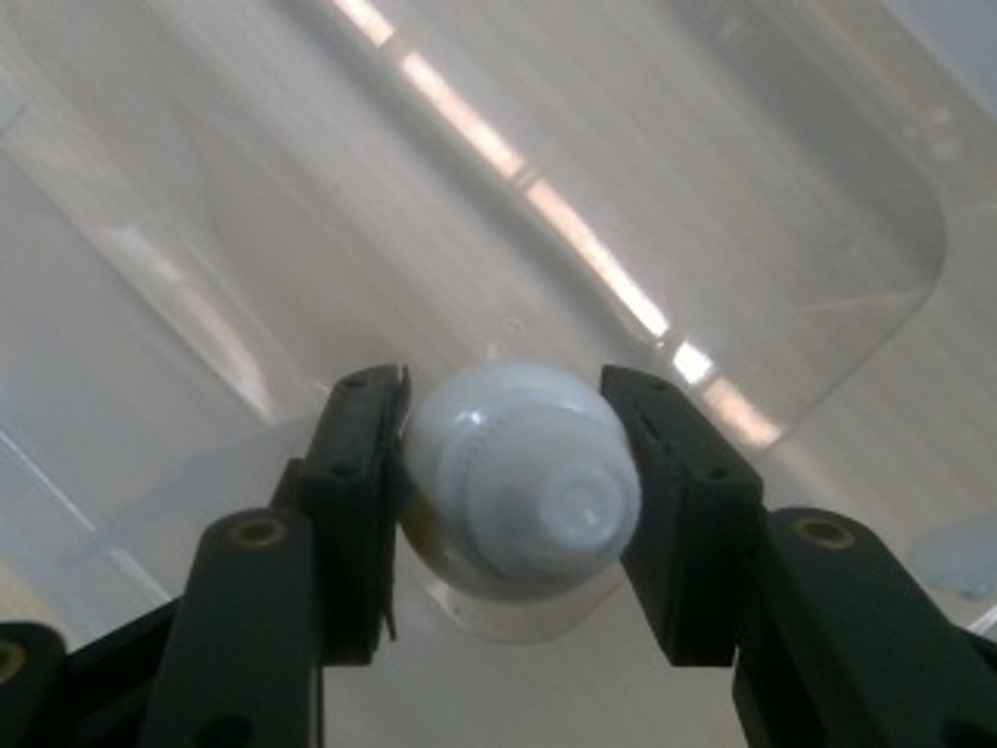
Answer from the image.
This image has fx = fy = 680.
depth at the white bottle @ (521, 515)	7 cm
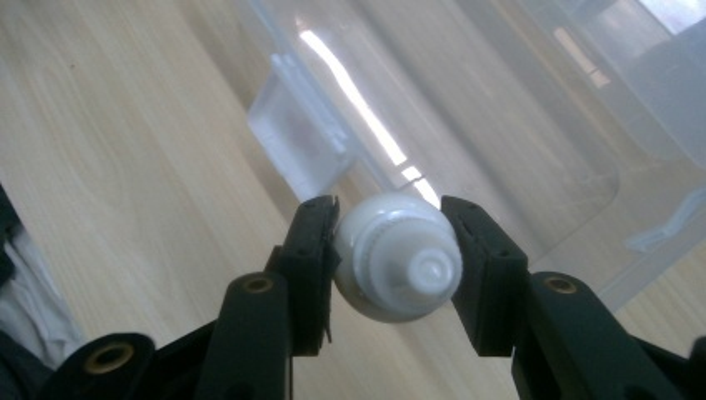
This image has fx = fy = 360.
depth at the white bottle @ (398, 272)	7 cm
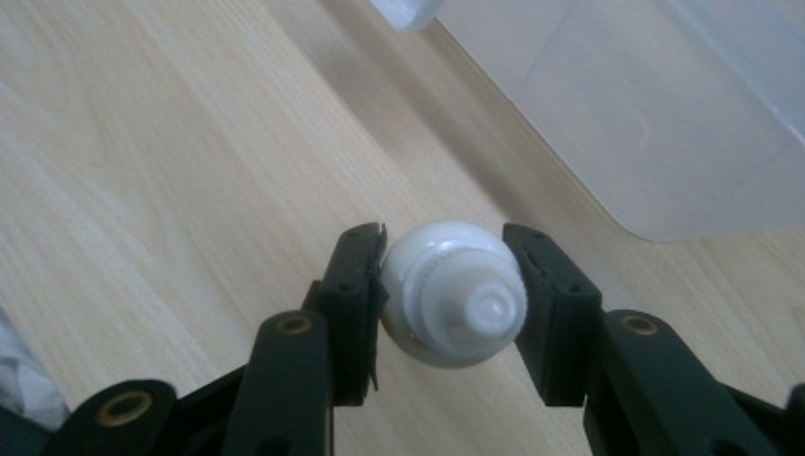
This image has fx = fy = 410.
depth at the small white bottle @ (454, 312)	7 cm
